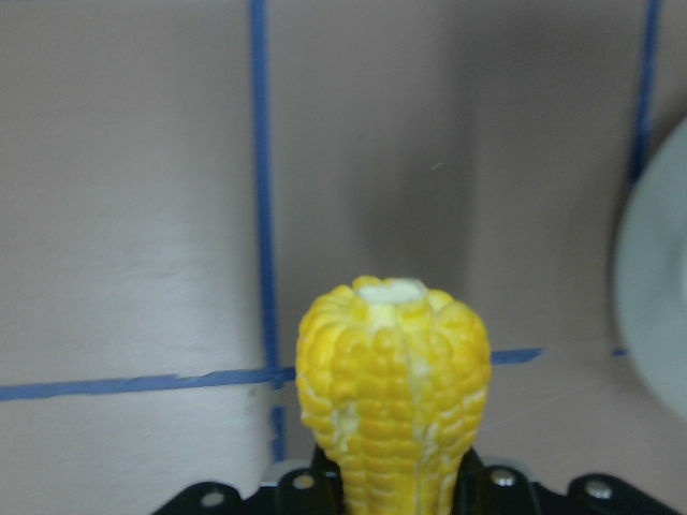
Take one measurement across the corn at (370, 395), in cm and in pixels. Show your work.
Actual span ≈ 4.5 cm
Edges: (298, 395), (486, 395)
Span in pixels = 486 − 298 = 188 px
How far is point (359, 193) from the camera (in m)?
0.317
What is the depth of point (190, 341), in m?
0.326
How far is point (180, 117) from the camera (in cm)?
30.1
